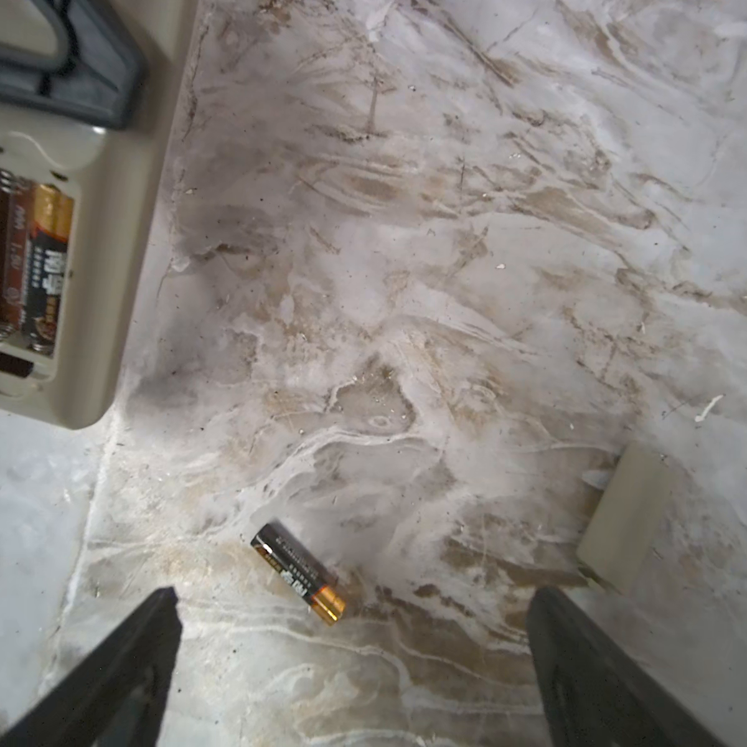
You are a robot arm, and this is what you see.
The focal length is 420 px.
Should the TCP slide left or right to align with the point at column 26, row 362?
Answer:
left
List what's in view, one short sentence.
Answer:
A beige device holding batteries, a loose battery, a beige cover-like piece, a marbled surface and two dark gripper fingers.
Please report the up or down distance, in the wrist camera image, between the gripper's pointing line and the point at column 26, row 362. I need it in cm. Count up as positive.
Answer:
+3.3
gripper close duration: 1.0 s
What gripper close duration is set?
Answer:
1.0 s
how much distance between gripper fingers and the batteries at column 42, row 271
I need it in cm.
Answer:
11.2
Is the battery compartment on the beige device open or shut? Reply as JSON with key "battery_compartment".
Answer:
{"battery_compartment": "open"}
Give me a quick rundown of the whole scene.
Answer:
A beige device with a dark grey part sits at the upper left with batteries showing in its compartment. A single black and gold battery and a small beige cover-like piece lie on a marbled grey and brown surface. Two dark, blurry gripper fingers show at the bottom edge.
How far do the arm's fingertips sit from the loose battery cover at column 620, row 518, in cm?
Answer:
13.4
